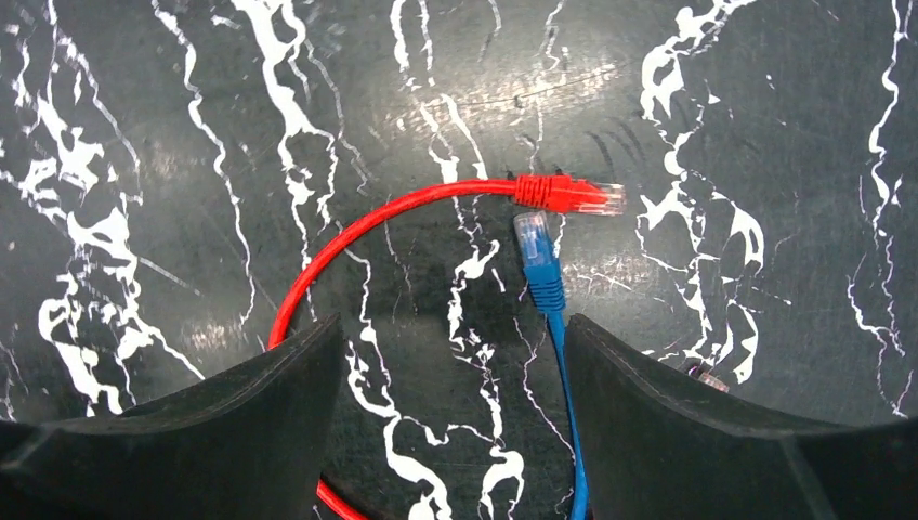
The lateral offset of the red plug at pixel (555, 194) from the gripper fingertips is 0.05 metres to the right.
In the gripper's forward direction, the gap from the tips to the red plug at pixel (555, 194) measures 0.06 metres.
